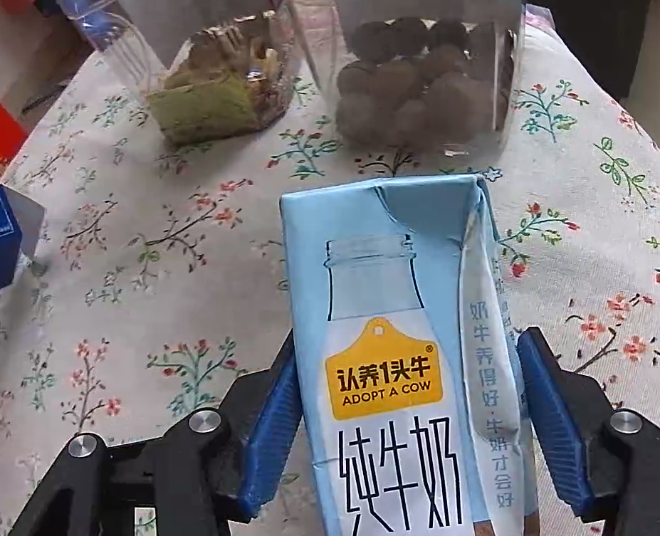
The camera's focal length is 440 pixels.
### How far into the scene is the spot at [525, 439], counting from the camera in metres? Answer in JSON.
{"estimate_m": 0.089}

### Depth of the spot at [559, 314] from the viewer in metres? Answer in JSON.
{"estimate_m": 0.162}

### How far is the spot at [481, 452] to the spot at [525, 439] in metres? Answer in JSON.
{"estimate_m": 0.011}

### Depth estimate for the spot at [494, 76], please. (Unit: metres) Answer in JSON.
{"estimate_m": 0.179}

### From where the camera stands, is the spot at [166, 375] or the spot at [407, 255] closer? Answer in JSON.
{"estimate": "spot at [407, 255]"}

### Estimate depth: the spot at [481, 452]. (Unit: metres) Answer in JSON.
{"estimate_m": 0.088}

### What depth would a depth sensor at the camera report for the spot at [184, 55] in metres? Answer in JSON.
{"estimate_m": 0.221}

